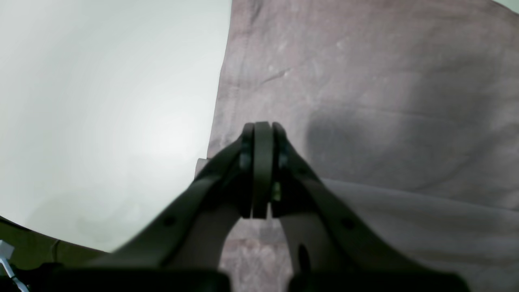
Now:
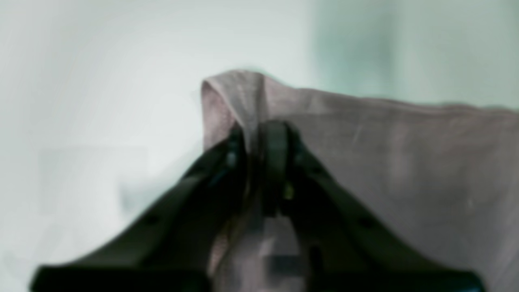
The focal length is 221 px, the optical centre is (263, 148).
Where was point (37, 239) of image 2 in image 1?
[144, 37]
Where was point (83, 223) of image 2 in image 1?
[169, 31]
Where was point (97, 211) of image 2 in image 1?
[177, 25]
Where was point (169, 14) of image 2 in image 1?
out of view
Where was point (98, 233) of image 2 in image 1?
[176, 39]
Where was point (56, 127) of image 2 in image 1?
out of view
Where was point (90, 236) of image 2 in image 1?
[171, 40]
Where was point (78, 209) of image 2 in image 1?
[167, 22]
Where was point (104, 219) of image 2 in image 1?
[180, 31]
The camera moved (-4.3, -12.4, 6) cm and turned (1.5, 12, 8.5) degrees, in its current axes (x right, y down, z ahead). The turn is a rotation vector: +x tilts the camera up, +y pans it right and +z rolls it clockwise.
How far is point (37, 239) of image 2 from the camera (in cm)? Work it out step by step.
Same point in image 1: (144, 37)
Lens distortion: too large to triangulate
Depth ≈ 11.3 cm
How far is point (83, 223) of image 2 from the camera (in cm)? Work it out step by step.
Same point in image 1: (169, 31)
Lens distortion: small
With the camera's turn undone = (169, 31) rotated by (-1.5, -12, -8.5) degrees = (91, 44)
Disparity in y = 44 - 223 = -179 px
Pixels from centre = 44 - 148 = -104 px
Depth = (focal length × move down - pixels from centre × move ahead) / disparity = (221 × (-12.4) - (-104) × 6) / (-179) = (-2740.4 - (-624)) / (-179) = -2116.4 / (-179) = 11.8 cm
